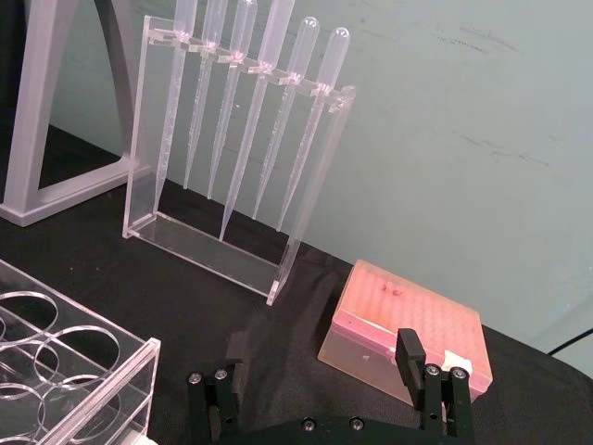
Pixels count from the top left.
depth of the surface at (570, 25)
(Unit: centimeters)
48.7
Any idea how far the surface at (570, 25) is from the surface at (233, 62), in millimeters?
495
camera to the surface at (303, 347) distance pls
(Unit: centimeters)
29.2
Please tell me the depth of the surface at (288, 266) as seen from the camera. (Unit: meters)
0.324
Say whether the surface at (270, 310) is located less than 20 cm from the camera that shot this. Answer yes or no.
No.
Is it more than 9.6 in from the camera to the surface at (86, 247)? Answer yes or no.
Yes.
